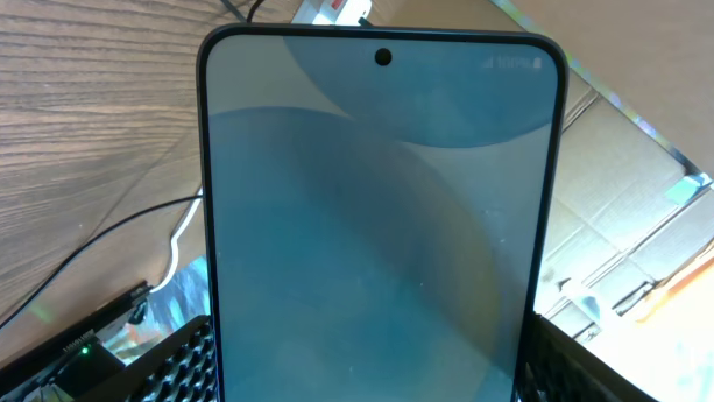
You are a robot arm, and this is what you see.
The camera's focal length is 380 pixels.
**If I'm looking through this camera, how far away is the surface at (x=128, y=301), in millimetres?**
I'd estimate 587 mm.

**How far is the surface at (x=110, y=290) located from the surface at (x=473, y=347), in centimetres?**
approx 59.3 cm

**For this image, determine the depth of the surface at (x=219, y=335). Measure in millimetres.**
About 88 mm.

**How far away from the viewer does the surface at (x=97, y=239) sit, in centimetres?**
40.2 cm or so.

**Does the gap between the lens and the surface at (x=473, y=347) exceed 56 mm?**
yes

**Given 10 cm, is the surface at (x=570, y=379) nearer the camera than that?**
yes

